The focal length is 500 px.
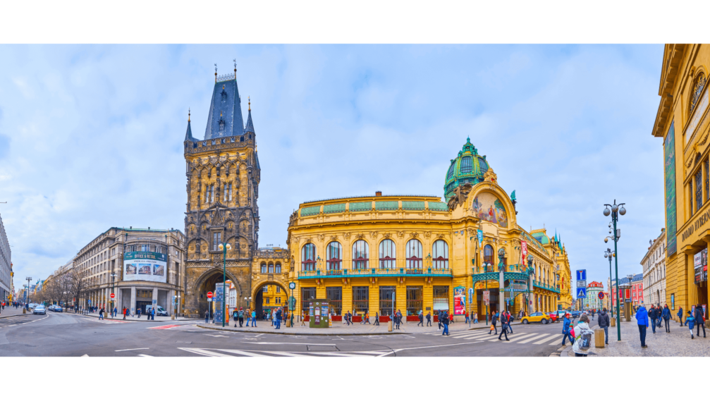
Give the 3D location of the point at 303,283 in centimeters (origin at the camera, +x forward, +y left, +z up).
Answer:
(5308, 550, -892)

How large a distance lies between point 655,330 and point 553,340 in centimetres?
754

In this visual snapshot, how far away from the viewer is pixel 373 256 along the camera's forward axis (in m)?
51.1

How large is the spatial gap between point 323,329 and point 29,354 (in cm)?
2105

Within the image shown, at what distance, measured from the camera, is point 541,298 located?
75127mm

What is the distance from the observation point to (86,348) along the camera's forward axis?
19.0m

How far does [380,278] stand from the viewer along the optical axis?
50491mm

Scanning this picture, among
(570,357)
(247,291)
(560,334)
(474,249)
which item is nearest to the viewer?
(570,357)

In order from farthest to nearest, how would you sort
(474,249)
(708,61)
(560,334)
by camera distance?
(474,249) → (560,334) → (708,61)

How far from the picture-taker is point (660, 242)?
7090 cm

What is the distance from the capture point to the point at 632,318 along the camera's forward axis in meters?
63.3

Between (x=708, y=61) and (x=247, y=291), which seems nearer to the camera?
(x=708, y=61)

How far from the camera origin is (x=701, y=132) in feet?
78.6

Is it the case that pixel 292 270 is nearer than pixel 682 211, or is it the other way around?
pixel 682 211

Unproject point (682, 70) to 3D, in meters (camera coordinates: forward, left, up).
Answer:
(27.93, -18.37, 7.27)

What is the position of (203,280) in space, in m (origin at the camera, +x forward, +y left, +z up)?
(72.90, 22.25, -11.84)

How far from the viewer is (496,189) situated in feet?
180

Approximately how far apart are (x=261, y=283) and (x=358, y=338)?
152 ft

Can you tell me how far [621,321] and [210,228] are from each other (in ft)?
178

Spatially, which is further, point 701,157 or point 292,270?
point 292,270

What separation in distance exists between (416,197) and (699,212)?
29761mm

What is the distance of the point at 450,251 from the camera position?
5150 cm

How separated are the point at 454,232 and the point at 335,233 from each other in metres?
12.3
